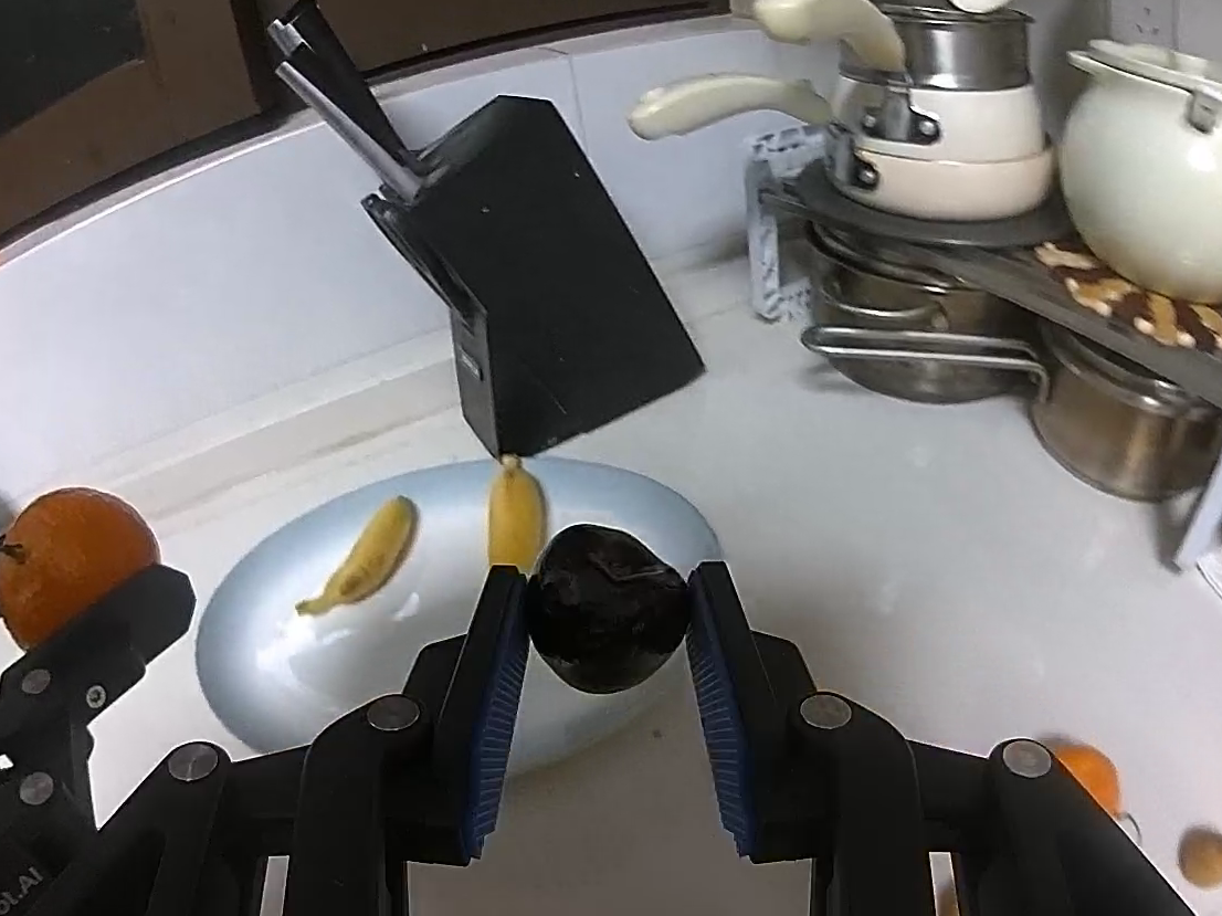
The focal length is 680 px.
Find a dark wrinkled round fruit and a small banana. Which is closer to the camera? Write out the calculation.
Dark wrinkled round fruit: at (604, 609), depth ≈ 11.2 cm
Small banana: at (383, 544), depth ≈ 39.1 cm
Depths: 11.2 < 39.1
Answer: dark wrinkled round fruit
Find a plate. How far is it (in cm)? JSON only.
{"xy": [278, 674], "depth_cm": 33.8}
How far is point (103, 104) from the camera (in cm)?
36.1
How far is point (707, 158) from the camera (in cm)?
54.2
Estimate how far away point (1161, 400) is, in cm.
28.8
